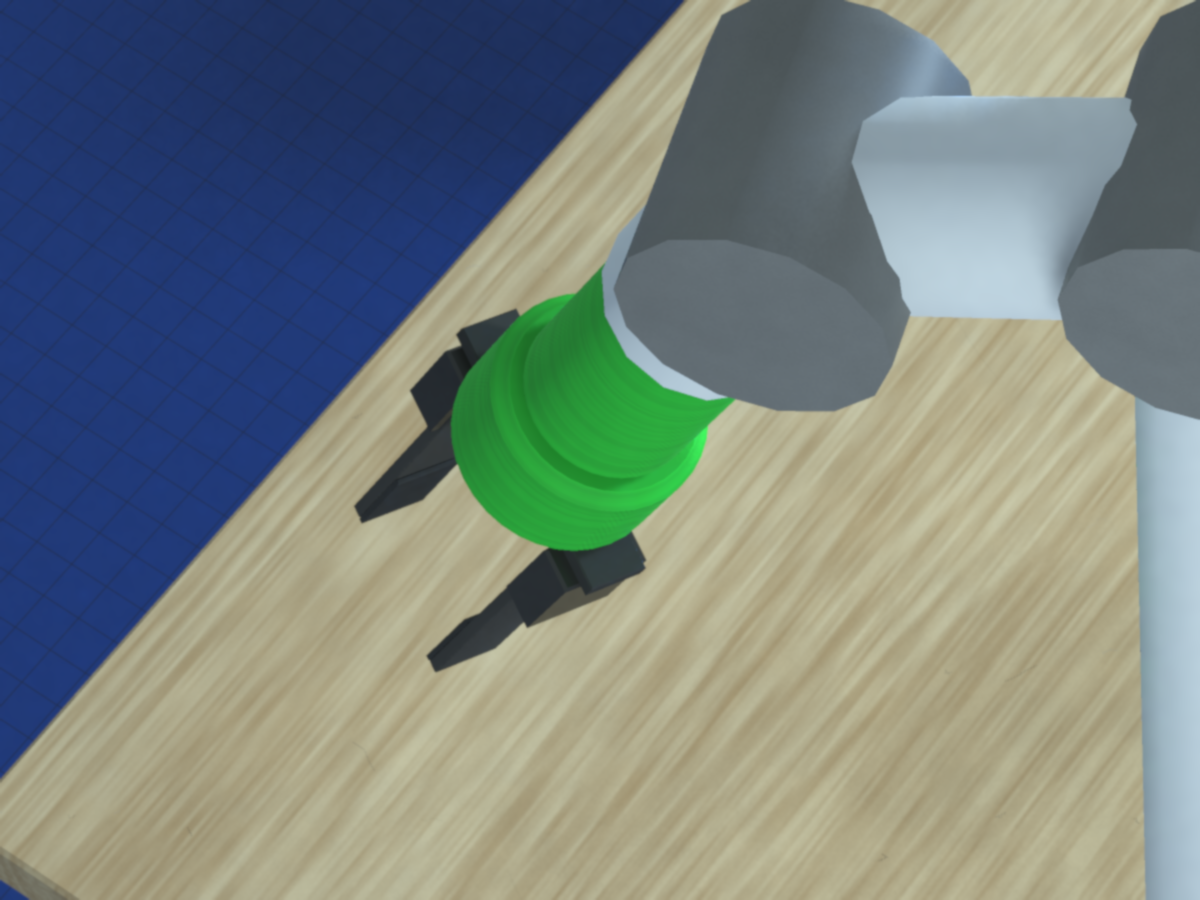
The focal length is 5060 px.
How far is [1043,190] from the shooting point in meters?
1.306

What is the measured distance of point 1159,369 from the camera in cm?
131.4

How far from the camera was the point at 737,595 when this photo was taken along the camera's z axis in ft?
6.642

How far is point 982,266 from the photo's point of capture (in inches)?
51.81

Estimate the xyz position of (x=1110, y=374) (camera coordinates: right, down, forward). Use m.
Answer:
(0.133, -0.020, 1.323)

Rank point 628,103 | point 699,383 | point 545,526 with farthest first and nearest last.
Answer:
1. point 628,103
2. point 545,526
3. point 699,383

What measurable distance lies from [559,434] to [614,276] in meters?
0.074

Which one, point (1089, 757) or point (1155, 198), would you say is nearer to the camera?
point (1155, 198)

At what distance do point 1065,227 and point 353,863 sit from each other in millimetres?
726

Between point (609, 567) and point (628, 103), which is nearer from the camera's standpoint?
point (609, 567)

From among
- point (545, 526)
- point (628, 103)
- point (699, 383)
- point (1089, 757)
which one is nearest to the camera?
point (699, 383)

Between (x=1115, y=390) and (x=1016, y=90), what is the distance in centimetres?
15.5

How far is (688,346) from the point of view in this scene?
1.357 m

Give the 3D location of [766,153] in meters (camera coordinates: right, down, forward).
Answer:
(0.044, -0.077, 1.322)

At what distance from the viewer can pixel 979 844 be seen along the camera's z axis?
1.966 m

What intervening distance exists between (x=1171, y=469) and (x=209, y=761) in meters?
0.689

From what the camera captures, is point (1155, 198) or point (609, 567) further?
point (609, 567)

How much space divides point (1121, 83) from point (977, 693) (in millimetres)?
305

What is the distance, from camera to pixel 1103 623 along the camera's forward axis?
6.620ft

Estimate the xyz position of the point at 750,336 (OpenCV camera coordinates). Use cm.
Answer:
(4.0, -3.0, 134.3)

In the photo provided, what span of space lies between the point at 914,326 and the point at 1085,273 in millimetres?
804

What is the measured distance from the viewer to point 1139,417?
1.383 meters

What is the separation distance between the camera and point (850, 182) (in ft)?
4.338
